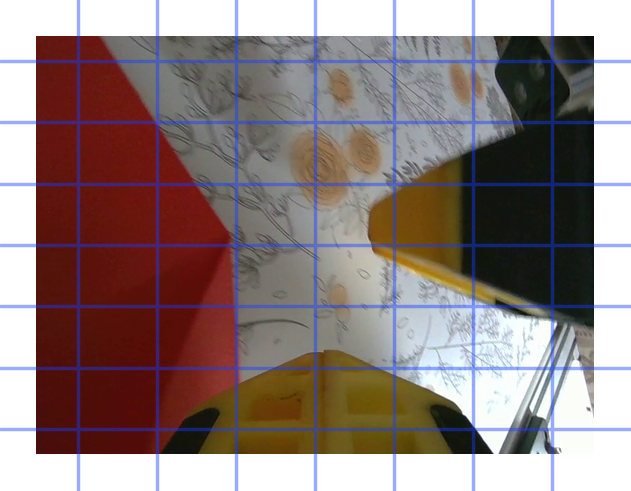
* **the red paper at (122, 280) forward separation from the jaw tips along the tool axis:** 0.02 metres.
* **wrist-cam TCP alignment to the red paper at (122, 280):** Left: 0.06 metres, then up: 0.02 metres.
